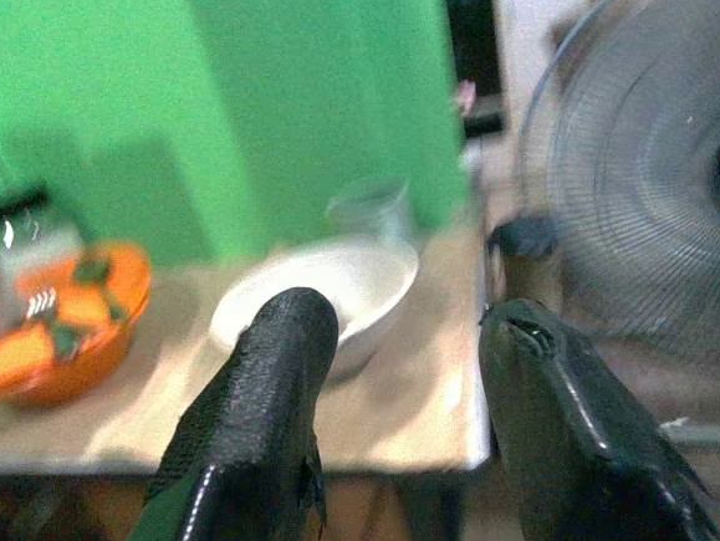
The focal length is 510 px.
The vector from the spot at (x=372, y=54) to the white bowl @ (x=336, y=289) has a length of 23.1 centimetres.
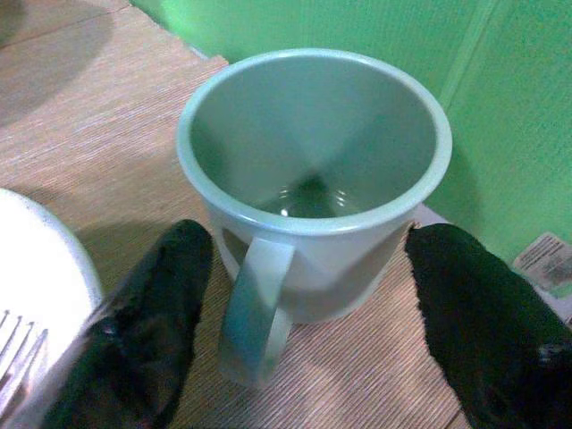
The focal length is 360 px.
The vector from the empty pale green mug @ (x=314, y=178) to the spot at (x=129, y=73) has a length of 16.4 centimetres.
